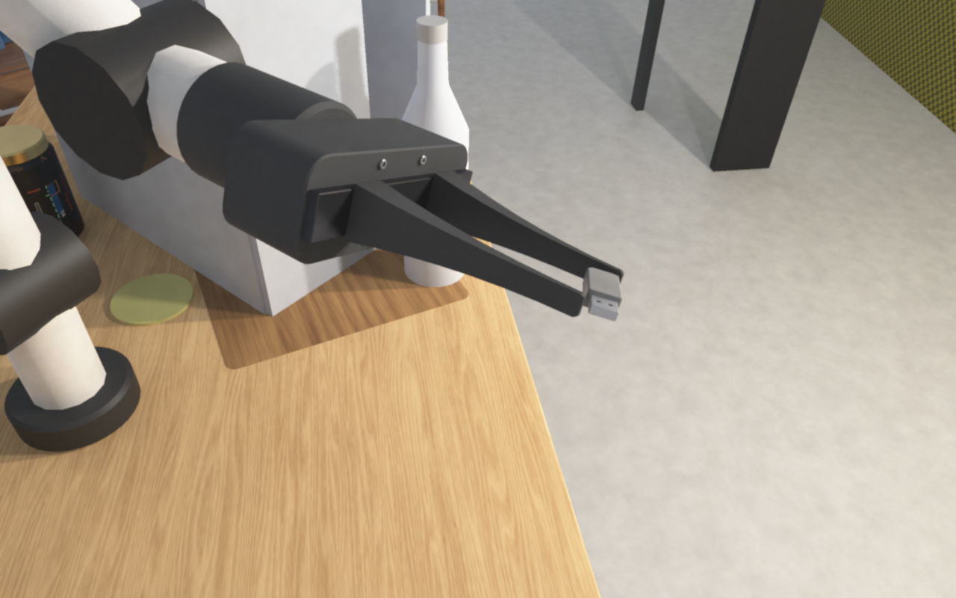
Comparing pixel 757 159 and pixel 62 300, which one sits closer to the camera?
pixel 62 300

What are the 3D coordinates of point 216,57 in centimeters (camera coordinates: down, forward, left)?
(-14.9, 43.0, 16.2)

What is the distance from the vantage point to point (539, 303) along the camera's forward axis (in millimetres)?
2184

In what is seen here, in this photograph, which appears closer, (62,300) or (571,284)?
(62,300)

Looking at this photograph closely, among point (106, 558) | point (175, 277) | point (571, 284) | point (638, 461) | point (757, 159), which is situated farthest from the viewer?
point (757, 159)

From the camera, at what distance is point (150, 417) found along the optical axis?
0.673 metres

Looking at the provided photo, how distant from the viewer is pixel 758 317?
216.6cm

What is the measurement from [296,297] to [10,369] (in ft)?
0.967

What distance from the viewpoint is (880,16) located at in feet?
12.320

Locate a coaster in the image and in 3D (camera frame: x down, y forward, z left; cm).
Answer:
(151, 300), at (0.1, 79.8, 37.4)

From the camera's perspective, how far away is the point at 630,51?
383.5cm

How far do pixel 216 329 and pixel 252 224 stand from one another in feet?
1.606

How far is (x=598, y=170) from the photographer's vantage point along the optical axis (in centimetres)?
282.9

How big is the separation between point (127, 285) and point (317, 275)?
0.222 meters

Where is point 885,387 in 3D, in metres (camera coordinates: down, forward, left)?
(0.248, 1.953, -1.143)

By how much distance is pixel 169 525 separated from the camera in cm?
58.6

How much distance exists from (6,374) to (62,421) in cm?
14.5

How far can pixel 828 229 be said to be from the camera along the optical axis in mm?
2550
